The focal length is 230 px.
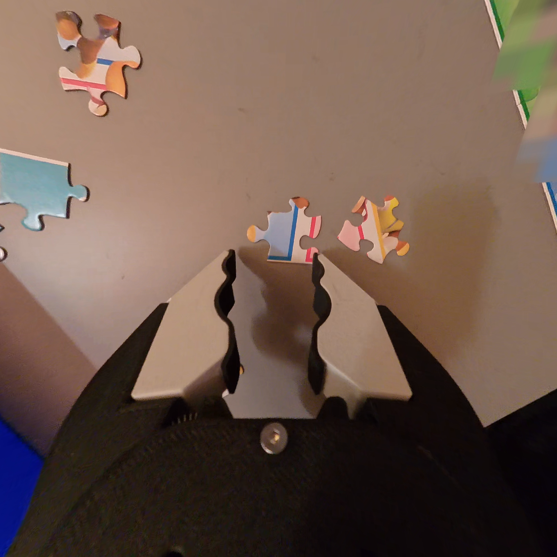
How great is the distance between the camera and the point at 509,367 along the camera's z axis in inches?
7.64

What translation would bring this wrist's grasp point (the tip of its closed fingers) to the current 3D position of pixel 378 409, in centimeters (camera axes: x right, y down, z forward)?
(2.5, 4.8, -9.3)

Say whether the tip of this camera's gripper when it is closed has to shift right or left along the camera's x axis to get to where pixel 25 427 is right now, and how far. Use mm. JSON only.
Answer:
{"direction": "left", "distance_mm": 183}

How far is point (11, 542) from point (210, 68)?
299 mm

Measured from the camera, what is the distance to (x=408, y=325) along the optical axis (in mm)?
180

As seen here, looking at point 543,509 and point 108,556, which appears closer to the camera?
point 108,556

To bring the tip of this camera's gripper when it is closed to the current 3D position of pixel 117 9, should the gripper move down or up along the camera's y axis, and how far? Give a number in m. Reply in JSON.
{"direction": "up", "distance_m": 0.135}

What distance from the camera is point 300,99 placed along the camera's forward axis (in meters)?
0.146

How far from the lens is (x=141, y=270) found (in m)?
0.156

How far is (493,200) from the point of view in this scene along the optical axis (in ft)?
0.548

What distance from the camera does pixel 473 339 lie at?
18.6 centimetres

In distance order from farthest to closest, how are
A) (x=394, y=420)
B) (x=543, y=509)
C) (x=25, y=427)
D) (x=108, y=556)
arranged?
(x=543, y=509), (x=25, y=427), (x=394, y=420), (x=108, y=556)

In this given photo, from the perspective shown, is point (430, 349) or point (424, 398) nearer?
point (424, 398)

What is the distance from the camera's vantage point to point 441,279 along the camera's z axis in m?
0.175

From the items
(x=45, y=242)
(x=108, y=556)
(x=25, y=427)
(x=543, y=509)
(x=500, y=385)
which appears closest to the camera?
(x=108, y=556)

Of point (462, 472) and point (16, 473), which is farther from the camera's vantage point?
point (16, 473)

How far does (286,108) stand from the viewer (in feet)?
0.479

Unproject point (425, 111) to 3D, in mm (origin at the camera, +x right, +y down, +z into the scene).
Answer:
(96, -109, 152)

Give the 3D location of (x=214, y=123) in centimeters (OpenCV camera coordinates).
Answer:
(-3.9, -9.5, 14.4)

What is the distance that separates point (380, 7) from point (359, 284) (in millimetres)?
169

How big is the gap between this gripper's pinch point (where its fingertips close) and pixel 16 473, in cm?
22.7

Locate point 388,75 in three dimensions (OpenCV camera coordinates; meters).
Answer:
(0.069, -0.128, 0.147)

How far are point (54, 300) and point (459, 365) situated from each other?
0.302m

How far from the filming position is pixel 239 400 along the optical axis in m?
0.180

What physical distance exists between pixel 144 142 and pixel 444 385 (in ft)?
0.615

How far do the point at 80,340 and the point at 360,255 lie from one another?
0.204 meters

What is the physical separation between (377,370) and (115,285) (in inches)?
6.52
